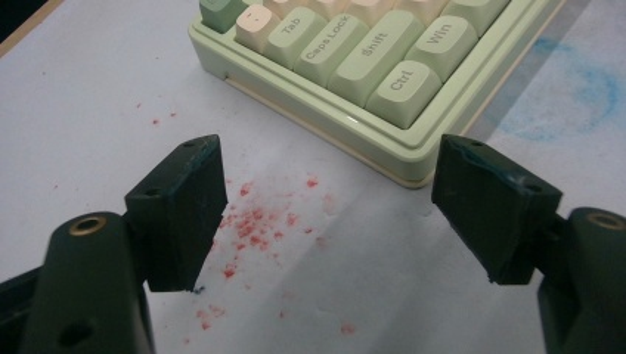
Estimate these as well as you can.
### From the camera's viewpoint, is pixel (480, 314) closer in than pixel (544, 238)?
Nope.

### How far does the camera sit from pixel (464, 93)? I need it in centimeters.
11.1

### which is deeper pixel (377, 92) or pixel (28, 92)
pixel (28, 92)

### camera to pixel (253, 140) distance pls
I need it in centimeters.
15.8

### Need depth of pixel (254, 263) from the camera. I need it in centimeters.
13.0

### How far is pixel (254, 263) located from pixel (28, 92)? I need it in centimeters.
25.4

